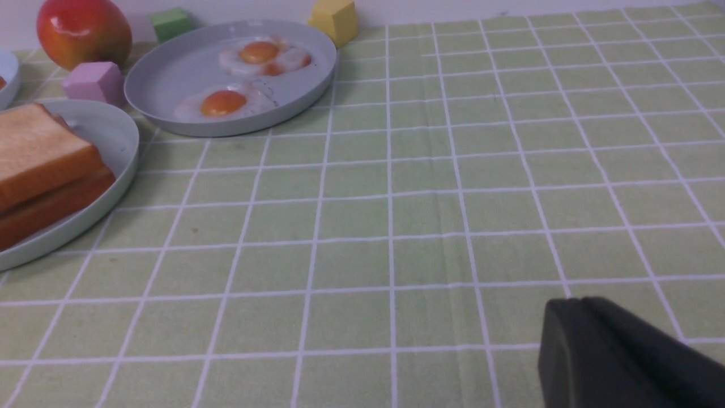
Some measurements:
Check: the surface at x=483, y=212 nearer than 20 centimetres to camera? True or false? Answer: false
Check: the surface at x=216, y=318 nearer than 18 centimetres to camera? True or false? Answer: false
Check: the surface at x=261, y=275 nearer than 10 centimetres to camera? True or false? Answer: false
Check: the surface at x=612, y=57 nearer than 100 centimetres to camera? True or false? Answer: true
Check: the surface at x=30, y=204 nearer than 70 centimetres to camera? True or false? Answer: true
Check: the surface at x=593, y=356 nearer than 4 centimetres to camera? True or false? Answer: false
